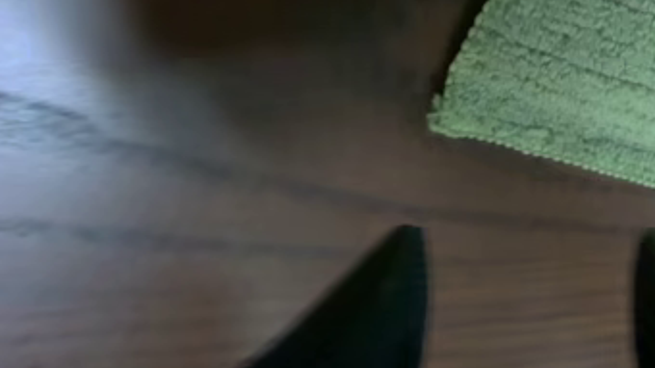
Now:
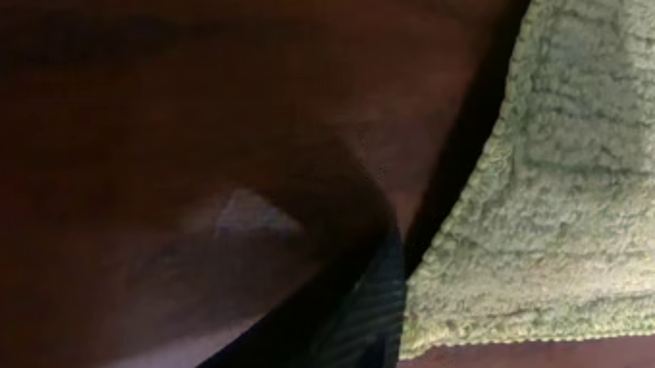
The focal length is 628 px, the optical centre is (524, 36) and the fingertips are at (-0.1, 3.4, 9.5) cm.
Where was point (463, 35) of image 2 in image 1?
out of view
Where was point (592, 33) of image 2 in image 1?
out of view
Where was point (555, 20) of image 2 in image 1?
out of view
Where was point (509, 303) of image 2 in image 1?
[527, 114]
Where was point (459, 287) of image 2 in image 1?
[487, 78]
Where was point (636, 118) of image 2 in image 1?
out of view
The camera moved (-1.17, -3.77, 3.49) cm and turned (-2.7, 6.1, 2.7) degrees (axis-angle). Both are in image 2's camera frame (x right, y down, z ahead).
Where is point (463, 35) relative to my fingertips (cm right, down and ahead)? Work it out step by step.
Same point in image 1: out of view, so can't triangulate
Estimated depth ≈ 9.2 cm
Right of the camera = (x − centre x) × depth / focal length = (463 − 524) × 9.2 / 628 = -0.9 cm
Down from the camera = (y − centre y) × depth / focal length = (35 − 36) × 9.2 / 628 = 0.0 cm
From the fingertips = (right, down, depth) − fingertips = (-0.9, 0.0, 9.2) − (-0.1, 3.4, 9.5) = (-0.8, -3.4, -0.3) cm
Between the fingers? no
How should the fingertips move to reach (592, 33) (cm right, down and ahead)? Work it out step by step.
Same point in image 1: out of view, so can't triangulate
Estimated depth ≈ 10.4 cm
Right of the camera = (x − centre x) × depth / focal length = (592 − 524) × 10.4 / 628 = 1.1 cm
Down from the camera = (y − centre y) × depth / focal length = (33 − 36) × 10.4 / 628 = 0.0 cm
From the fingertips = (right, down, depth) − fingertips = (1.1, 0.0, 10.4) − (-0.1, 3.4, 9.5) = (1.2, -3.4, 0.9) cm
Between the fingers? no
